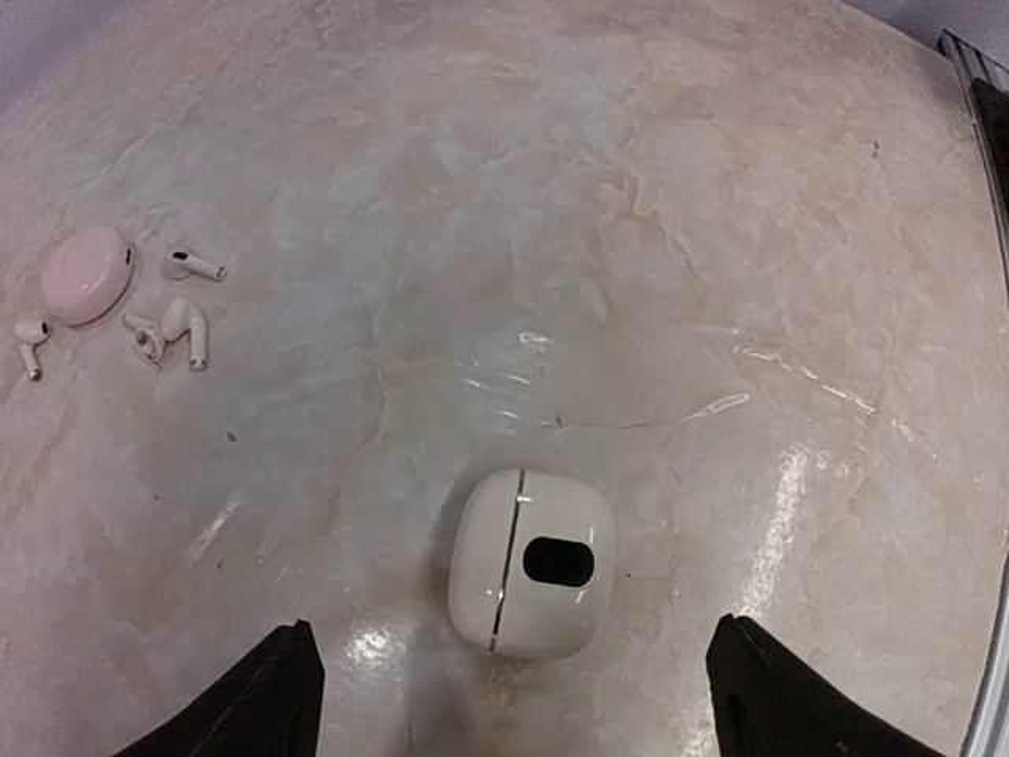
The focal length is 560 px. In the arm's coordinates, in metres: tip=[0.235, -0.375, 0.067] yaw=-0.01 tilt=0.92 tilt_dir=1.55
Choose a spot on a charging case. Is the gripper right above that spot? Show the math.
Charging case: pixel (533, 559)
Spot straight below the gripper: (512, 650)
Offset right in the image ≈ 0.006 m
Offset up in the image ≈ 0.024 m
Image right, in the arm's axes = (cos(yaw), sin(yaw)) = (cos(-0.01), sin(-0.01)) = (1.000, -0.010)
Image up, in the arm's axes = (-sin(yaw), cos(yaw)) = (0.010, 1.000)
Move = offset right × image right + offset up × image up = 0.006 × (1.000, -0.010) + 0.024 × (0.010, 1.000) = (0.006, 0.024) m
Target = tip + move = (0.235, -0.375) + (0.006, 0.024) = (0.241, -0.351) m
Length of the move = √(0.006² + 0.024²) = 0.025 m
Lined up (within 0.02 m)? 0.025 ≥ 0.02, so no
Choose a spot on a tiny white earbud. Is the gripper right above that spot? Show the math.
Tiny white earbud: pixel (180, 264)
Spot straight below the gripper: (512, 650)
Offset right in the image ≈ -0.134 m
Offset up in the image ≈ 0.140 m
Image right, in the arm's axes = (cos(yaw), sin(yaw)) = (cos(-0.01), sin(-0.01)) = (1.000, -0.010)
Image up, in the arm's axes = (-sin(yaw), cos(yaw)) = (0.010, 1.000)
Move = offset right × image right + offset up × image up = -0.134 × (1.000, -0.010) + 0.140 × (0.010, 1.000) = (-0.133, 0.141) m
Target = tip + move = (0.235, -0.375) + (-0.133, 0.141) = (0.102, -0.234) m
Length of the move = √((-0.133)² + 0.141²) = 0.194 m
Lined up (within 0.02 m)? 0.194 ≥ 0.02, so no
